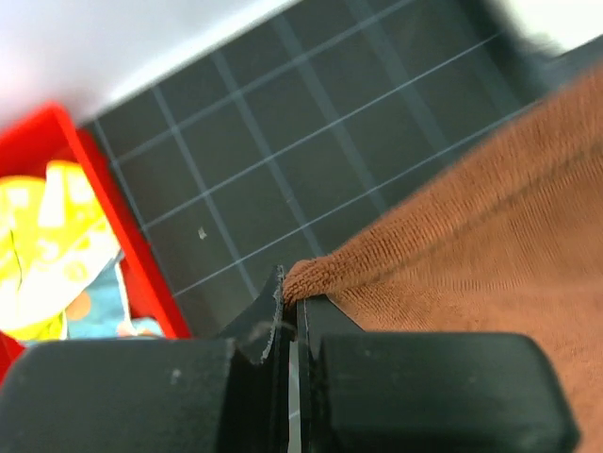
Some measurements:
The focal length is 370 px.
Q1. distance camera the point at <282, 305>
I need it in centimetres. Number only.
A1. 10.0

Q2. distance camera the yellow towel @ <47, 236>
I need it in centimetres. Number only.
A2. 49.9

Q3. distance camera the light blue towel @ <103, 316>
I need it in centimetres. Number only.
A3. 50.2

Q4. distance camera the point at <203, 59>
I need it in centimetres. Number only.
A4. 54.7

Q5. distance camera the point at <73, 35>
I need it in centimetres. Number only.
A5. 43.6

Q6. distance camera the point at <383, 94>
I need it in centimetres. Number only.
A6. 51.3

